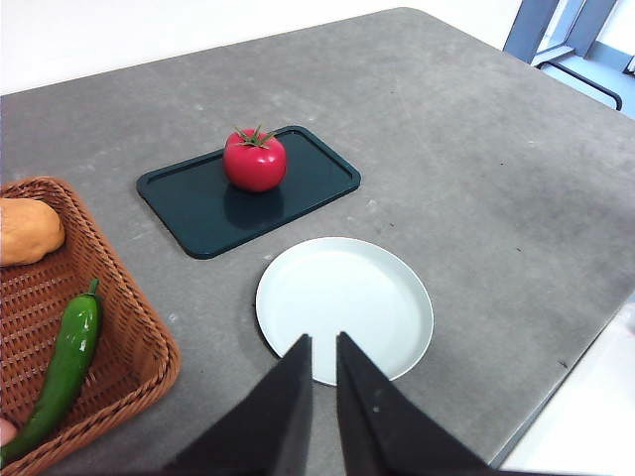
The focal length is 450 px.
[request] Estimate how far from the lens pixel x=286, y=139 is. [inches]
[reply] About 26.9 in.
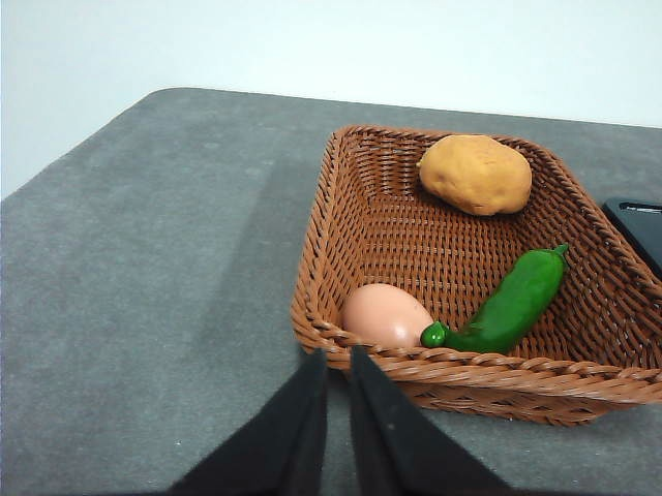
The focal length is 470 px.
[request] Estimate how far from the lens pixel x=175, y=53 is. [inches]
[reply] About 26.7 in.
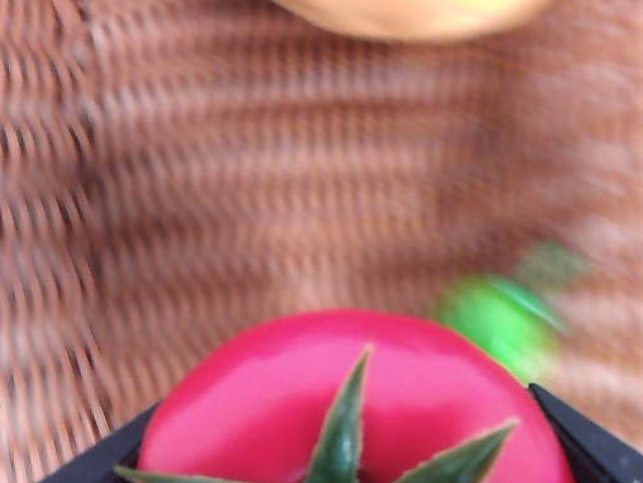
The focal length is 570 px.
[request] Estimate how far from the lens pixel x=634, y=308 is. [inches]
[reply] About 5.6 in.
